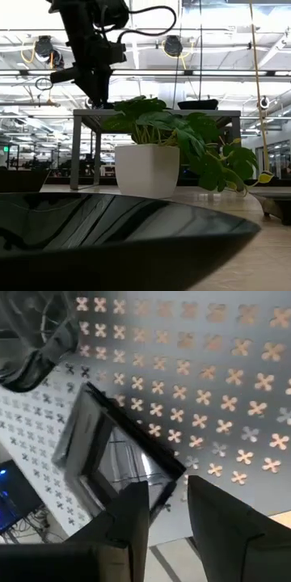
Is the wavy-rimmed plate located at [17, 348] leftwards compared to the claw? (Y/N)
Y
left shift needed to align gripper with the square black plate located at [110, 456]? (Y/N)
Y
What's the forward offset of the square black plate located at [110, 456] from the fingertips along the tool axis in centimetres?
Approximately 3.9 centimetres
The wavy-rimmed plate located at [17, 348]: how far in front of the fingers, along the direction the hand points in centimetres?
Approximately 3.1 centimetres
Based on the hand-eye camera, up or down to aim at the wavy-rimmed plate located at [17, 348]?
Up
